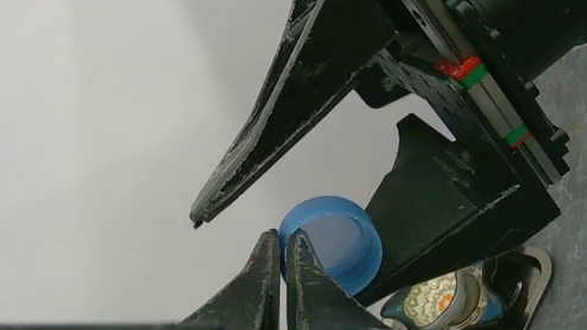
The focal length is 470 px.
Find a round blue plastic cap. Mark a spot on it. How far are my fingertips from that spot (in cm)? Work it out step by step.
Where the fingertips would meet: pixel (286, 241), depth: about 14.9 cm
Round blue plastic cap: pixel (339, 228), depth: about 15.1 cm
Ahead = object depth - fingertip depth = 15.1 - 14.9 = 0.2 cm
Right of the fingertips: about 1.7 cm
Down from the fingertips: about -0.4 cm
Distance = sqrt(ahead^2 + right^2 + down^2) = sqrt(0.2^2 + 1.7^2 + (-0.4)^2) = 1.8 cm
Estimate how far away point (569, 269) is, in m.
0.520
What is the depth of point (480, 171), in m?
0.161
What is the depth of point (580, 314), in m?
0.480
